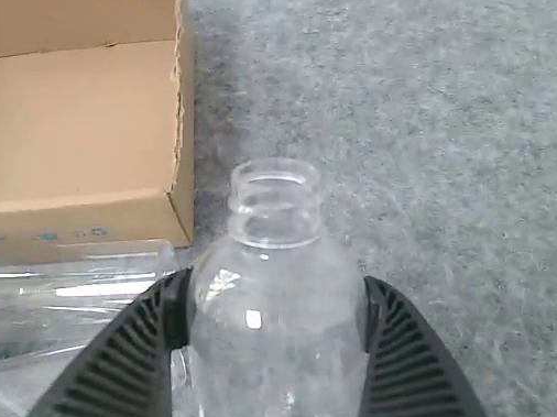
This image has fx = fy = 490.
How far does the spot at pixel column 396, row 188 lie from the point of view of this shot, in mm?
=> ~273 millimetres.
Say which is nearer to the lens: the spot at pixel column 142, row 178 or the spot at pixel column 249, row 383.
=> The spot at pixel column 249, row 383.
Work out how far the spot at pixel column 89, row 146 is from the spot at pixel column 372, row 201. Give it in mm.
=> ~172 millimetres.
Does the spot at pixel column 154, row 253 lie farther from the camera than the spot at pixel column 89, row 146?
=> No.
